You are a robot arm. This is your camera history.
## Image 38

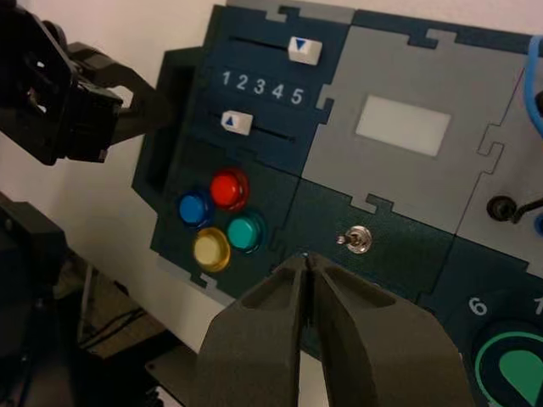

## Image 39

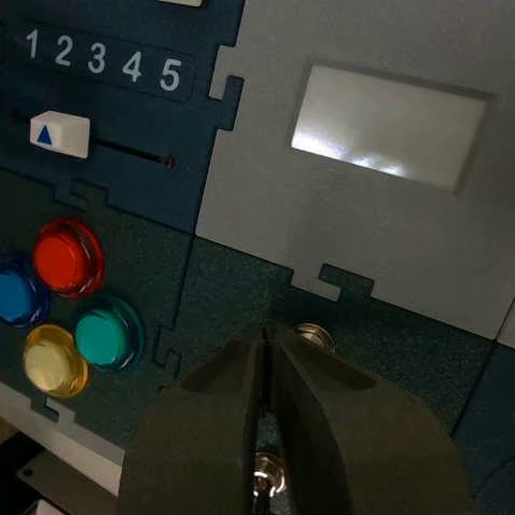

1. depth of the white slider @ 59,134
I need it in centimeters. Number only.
15.6
